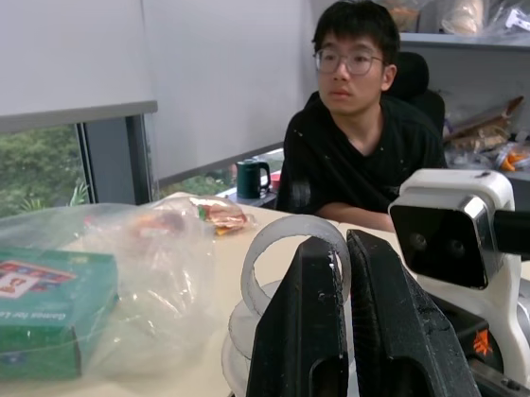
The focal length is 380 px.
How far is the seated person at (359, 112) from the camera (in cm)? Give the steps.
True size ~ 33.3 cm
Endpoints: (308, 102), (436, 128)
Size in the image = sqrt((436 - 308)**2 + (128 - 102)**2) = 131 px
Depth = focal length * true size / size in the image = 380 * 33.3 / 131 = 96.6 cm
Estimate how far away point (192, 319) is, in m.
0.430
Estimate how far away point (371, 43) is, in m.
0.813
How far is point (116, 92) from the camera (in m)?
0.847
